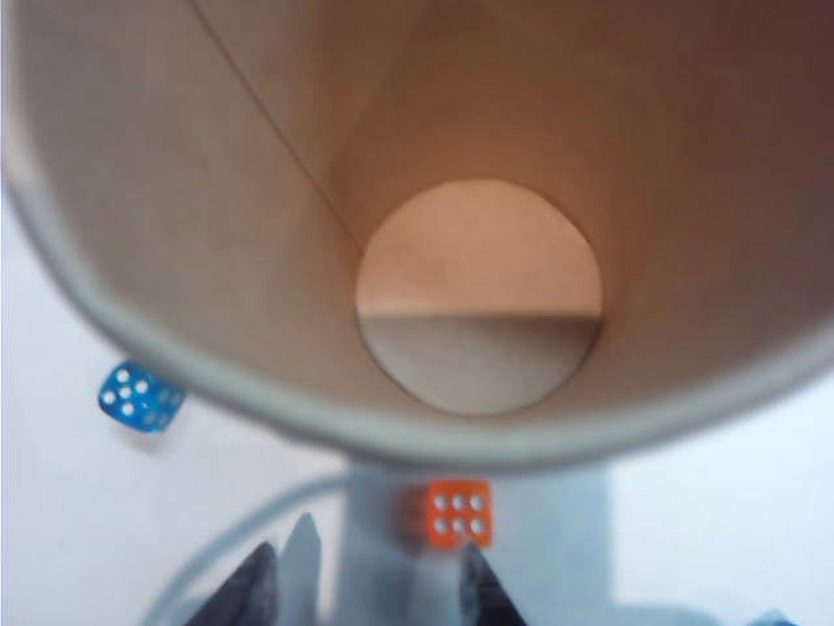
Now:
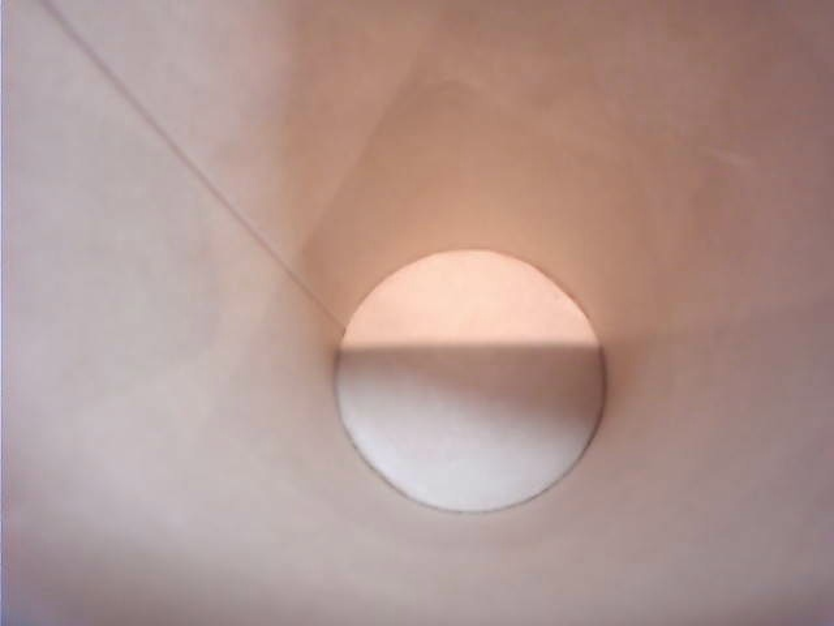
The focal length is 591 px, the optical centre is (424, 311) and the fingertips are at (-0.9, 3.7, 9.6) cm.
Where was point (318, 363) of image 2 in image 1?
[340, 278]
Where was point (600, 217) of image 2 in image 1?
[605, 140]
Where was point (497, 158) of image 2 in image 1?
[513, 83]
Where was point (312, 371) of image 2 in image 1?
[334, 284]
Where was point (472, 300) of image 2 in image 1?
[482, 226]
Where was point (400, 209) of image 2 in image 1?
[420, 133]
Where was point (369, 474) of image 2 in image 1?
[386, 380]
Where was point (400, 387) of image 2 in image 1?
[414, 307]
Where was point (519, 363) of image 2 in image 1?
[524, 284]
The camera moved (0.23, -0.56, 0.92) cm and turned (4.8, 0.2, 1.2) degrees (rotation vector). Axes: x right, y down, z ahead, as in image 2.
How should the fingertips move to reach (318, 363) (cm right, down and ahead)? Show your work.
In image 1: (340, 278)
Lens distortion: small
Corrected for the turn = (340, 278) rotated by (-4.8, -0.2, -1.2) degrees = (338, 329)
Disparity in y = 329 - 363 = -34 px
Pixels from centre = 329 - 311 = 18 px
Depth = (focal length * move down - pixels from centre * move ahead) / disparity = (591 * (-0.56) - 18 * 0.92) / (-34) = (-330.96 - 16.56) / (-34) = -347.52 / (-34) = 10.2 cm
Right of the camera = (x - centre x) * depth / focal length = (318 - 424) * 10.2 / 591 = -1.8 cm
Down from the camera = (y - centre y) * depth / focal length = (363 - 311) * 10.2 / 591 = 0.9 cm
From the fingertips = (right, down, depth) - fingertips = (-1.8, 0.9, 10.2) - (-0.9, 3.7, 9.6) = (-0.9, -2.8, 0.6) cm
Would the fingertips close on that exact spot? no
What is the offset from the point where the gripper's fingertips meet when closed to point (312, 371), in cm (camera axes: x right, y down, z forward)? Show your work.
In image 1: (334, 284)
Lens distortion: small
Corrected for the turn = (334, 284) rotated by (-4.8, -0.2, -1.2) degrees = (332, 335)
Disparity in y = 335 - 371 = -36 px
Pixels from centre = 335 - 311 = 24 px
Depth = (focal length * move down - pixels from centre * move ahead) / disparity = (591 * (-0.56) - 24 * 0.92) / (-36) = (-330.96 - 22.08) / (-36) = -353.04 / (-36) = 9.8 cm
Right of the camera = (x - centre x) * depth / focal length = (312 - 424) * 9.8 / 591 = -1.9 cm
Down from the camera = (y - centre y) * depth / focal length = (371 - 311) * 9.8 / 591 = 1.0 cm
From the fingertips = (right, down, depth) - fingertips = (-1.9, 1.0, 9.8) - (-0.9, 3.7, 9.6) = (-1.0, -2.7, 0.2) cm
Would the fingertips close on that exact spot? no
